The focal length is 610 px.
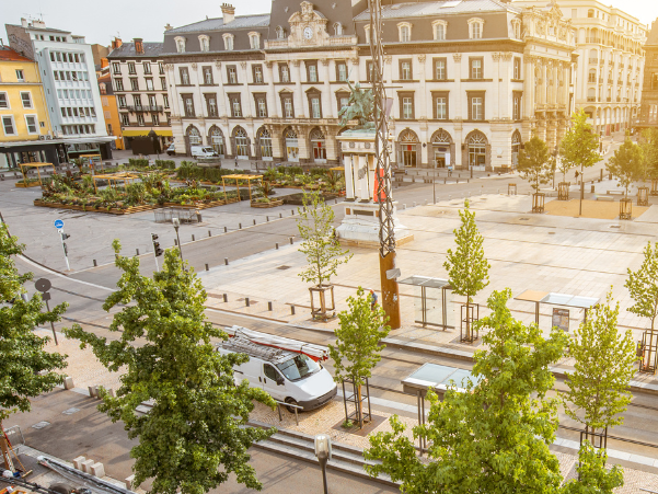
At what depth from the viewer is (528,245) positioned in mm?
31013

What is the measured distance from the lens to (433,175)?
59.8 metres

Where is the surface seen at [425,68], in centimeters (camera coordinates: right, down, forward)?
(1006, -1827, 6194)

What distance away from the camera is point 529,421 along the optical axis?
26.4ft

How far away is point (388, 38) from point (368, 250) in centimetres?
3828

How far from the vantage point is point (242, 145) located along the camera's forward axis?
81308mm

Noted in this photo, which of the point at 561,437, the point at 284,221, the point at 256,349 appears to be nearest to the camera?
the point at 561,437

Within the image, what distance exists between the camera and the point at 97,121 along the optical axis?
85.2m

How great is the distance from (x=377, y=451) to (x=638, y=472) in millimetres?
6777

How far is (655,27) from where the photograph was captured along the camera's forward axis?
46890mm

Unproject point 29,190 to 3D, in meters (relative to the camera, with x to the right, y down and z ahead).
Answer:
(-25.32, -5.08, 63.50)

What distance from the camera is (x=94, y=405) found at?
732 inches

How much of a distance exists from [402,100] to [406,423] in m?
53.8

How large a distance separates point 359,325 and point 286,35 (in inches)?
2459

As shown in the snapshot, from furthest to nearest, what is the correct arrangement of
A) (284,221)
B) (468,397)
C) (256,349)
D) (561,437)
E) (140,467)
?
(284,221) > (256,349) > (561,437) > (140,467) > (468,397)

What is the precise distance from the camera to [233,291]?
27.4 m

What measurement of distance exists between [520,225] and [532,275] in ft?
35.8

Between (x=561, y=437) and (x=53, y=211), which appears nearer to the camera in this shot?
(x=561, y=437)

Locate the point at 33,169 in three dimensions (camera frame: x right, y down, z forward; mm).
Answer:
(-30483, -8484, 77487)

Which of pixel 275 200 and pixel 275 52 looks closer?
pixel 275 200

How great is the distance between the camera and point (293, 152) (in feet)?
249

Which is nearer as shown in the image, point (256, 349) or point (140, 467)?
point (140, 467)

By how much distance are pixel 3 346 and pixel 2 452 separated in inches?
114
